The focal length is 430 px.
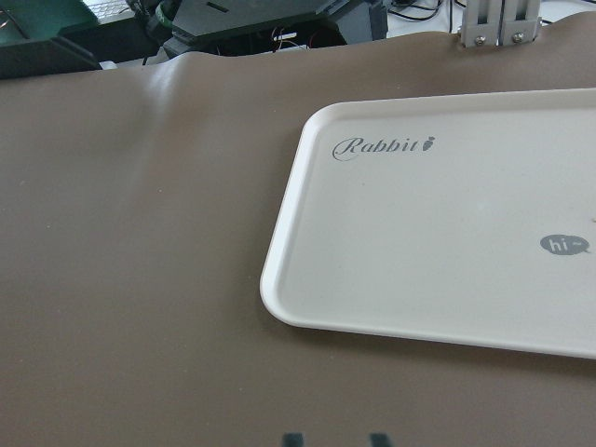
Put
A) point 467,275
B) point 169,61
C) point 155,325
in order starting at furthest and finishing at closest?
point 169,61
point 155,325
point 467,275

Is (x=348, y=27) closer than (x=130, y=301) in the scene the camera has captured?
No

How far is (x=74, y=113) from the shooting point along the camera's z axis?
21.43 inches

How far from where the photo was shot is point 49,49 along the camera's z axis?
1.951 feet

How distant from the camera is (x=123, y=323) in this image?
0.341m

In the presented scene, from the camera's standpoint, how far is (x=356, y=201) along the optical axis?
1.155 ft

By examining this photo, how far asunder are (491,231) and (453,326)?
78mm

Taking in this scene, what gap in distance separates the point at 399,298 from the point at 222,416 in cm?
14.1

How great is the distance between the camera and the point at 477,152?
0.350 meters

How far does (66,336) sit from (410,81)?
38.3cm

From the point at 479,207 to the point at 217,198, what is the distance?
222 millimetres

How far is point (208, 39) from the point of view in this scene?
0.540 m

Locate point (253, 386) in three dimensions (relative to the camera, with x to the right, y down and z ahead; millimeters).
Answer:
(-30, 109, 286)

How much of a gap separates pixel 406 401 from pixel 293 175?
20.1 cm

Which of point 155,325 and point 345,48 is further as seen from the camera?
point 345,48

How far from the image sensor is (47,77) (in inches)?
24.46

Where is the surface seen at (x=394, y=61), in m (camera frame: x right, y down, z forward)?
(0.098, -0.165, 0.444)

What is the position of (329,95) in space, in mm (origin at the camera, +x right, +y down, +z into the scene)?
(31, -129, 440)

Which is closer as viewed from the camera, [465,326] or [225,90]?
[465,326]

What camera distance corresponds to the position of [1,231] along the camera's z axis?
0.445 meters

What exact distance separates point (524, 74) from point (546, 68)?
0.019 metres

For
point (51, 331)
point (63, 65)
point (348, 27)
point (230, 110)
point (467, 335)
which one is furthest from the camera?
point (63, 65)

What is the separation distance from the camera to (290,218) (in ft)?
1.163
